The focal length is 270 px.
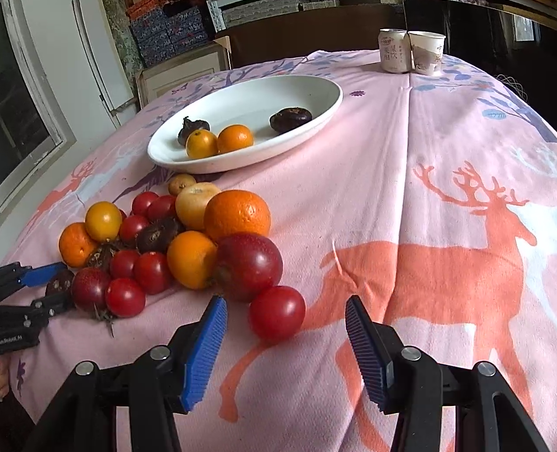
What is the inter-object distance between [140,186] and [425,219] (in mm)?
320

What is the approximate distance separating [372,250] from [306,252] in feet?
0.142

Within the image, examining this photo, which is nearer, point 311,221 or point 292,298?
point 292,298

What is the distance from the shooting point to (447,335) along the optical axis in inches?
4.34

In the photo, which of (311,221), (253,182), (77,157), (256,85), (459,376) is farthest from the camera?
(77,157)

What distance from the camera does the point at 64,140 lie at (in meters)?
1.062

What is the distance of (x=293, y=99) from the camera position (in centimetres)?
37.3

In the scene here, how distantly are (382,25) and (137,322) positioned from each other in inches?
53.01

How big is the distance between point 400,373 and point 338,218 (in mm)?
135

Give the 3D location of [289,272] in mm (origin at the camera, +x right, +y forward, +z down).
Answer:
(7, 168, 29)

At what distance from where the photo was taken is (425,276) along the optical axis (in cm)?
14.0

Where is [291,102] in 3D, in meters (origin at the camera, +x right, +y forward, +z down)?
(0.018, 0.372, -0.183)

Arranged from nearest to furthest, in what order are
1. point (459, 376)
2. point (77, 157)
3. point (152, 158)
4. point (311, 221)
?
point (459, 376), point (311, 221), point (152, 158), point (77, 157)

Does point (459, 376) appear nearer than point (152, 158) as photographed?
Yes

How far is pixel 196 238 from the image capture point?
170 mm

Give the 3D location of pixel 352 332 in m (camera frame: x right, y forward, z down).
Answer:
(0.031, 0.105, 0.045)

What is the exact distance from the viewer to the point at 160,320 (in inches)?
6.36

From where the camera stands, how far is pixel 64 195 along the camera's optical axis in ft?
1.245

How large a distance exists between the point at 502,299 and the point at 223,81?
2.349ft

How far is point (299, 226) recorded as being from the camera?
0.643 ft

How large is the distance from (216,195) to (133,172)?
0.254m

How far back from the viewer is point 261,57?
1171 mm
